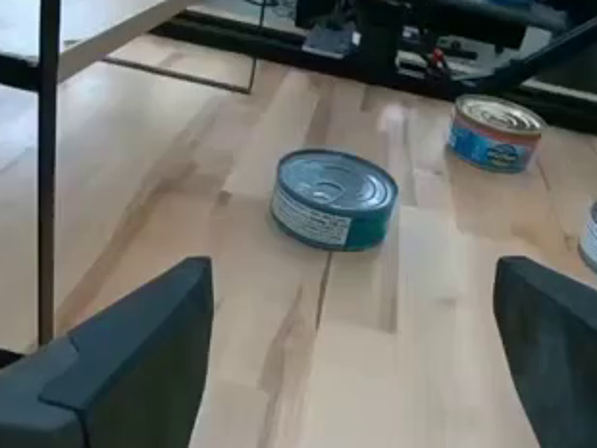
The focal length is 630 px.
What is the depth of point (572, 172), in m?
0.61
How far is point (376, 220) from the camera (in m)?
0.41
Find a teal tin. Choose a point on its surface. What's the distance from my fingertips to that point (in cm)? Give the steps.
Where the fingertips would meet: at (357, 282), depth ≈ 11.0 cm
Teal tin: at (336, 193), depth ≈ 41.7 cm
Forward = object depth - fingertip depth = 41.7 - 11.0 = 30.7 cm
Right of the fingertips ≈ 1.4 cm
Down from the fingertips ≈ -0.6 cm
Distance = √(forward² + right² + down²) = √(30.7² + 1.4² + (-0.6)²) = 30.7 cm
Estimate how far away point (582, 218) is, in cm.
52.6
